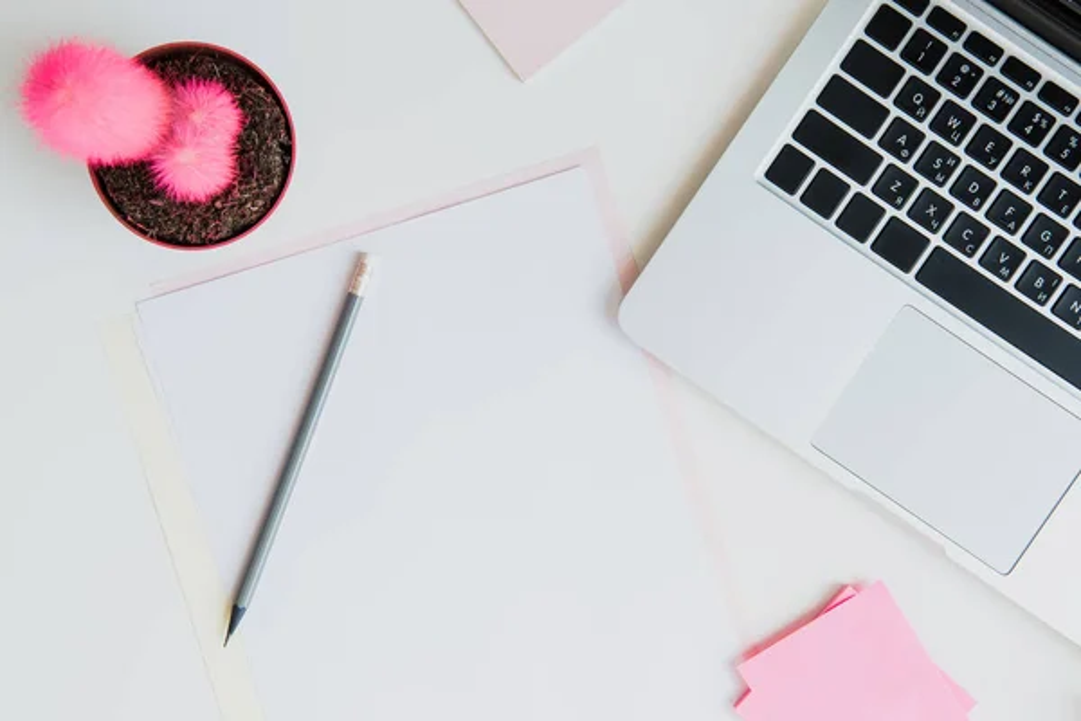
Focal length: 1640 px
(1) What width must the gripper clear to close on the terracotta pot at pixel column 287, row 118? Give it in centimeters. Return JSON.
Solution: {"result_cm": 8.2}
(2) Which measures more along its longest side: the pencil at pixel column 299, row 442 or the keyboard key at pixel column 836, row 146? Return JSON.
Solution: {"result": "pencil"}
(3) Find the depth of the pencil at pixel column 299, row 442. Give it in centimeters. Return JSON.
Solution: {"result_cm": 70.4}
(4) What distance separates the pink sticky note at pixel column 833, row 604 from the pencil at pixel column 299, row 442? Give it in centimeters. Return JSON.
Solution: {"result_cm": 24.1}
